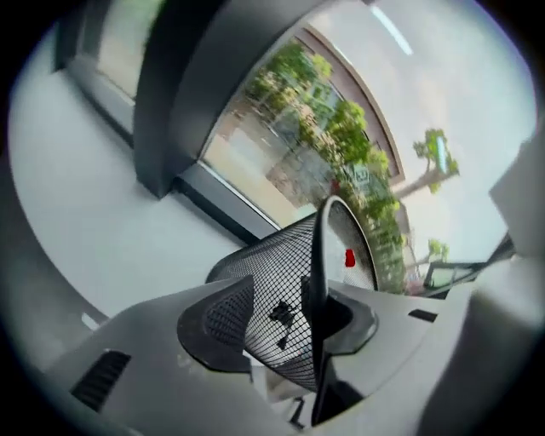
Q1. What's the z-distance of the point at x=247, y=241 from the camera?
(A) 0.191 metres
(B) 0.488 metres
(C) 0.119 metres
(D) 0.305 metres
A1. (D)

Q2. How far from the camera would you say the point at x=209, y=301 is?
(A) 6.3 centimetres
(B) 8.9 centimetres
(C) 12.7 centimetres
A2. (A)

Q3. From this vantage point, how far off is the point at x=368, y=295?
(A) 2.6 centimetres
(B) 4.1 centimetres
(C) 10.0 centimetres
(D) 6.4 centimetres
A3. (D)

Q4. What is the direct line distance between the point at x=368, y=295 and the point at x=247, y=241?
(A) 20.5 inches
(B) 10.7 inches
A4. (B)

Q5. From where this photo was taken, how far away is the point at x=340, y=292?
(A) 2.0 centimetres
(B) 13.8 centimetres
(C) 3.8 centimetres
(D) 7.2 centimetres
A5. (D)

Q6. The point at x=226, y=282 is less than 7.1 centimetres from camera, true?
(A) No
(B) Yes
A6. (A)

